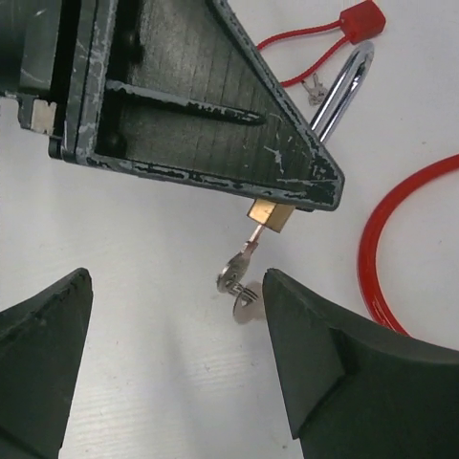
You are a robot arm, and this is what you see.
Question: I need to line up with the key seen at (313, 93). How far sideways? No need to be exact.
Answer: 126 mm to the right

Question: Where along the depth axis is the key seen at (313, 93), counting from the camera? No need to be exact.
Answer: 353 mm

